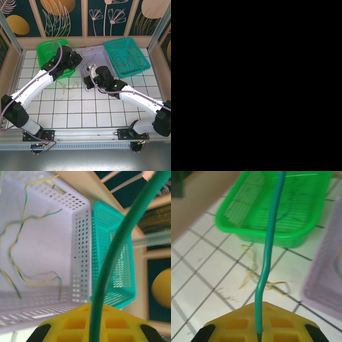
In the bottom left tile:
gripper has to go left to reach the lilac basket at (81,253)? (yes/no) yes
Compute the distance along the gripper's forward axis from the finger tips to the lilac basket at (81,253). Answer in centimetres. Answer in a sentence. Along the tool axis, the lilac basket at (81,253) sits beyond the tool tip by 33.1 centimetres.
